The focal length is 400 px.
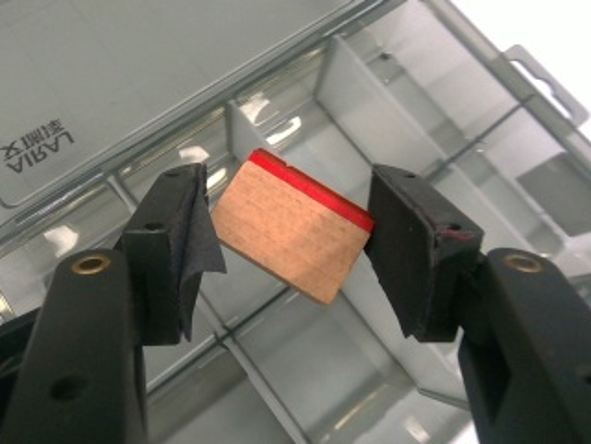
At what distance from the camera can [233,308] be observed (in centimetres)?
15.9

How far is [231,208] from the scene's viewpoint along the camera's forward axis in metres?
0.09

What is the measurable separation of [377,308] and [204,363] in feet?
0.23

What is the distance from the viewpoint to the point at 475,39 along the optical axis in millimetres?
165

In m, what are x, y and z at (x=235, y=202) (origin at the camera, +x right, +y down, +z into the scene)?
(-0.013, -0.004, 0.087)

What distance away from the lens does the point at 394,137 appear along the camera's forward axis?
0.16m

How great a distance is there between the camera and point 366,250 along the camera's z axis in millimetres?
105

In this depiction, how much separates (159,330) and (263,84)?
99mm

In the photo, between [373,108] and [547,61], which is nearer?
[373,108]

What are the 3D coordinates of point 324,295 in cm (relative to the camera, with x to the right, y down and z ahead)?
(0.6, 1.6, 8.9)

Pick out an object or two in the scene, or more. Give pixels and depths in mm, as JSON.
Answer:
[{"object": "small wooden block", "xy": [290, 237], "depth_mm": 88}]

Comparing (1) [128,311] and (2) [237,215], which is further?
(2) [237,215]

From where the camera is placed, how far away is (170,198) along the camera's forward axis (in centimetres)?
8.4

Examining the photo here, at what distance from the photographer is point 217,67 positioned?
7.38 inches

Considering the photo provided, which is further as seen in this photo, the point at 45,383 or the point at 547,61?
the point at 547,61

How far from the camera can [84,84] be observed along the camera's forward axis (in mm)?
176

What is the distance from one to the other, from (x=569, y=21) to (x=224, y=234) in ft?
0.79

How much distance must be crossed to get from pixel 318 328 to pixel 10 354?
0.377ft
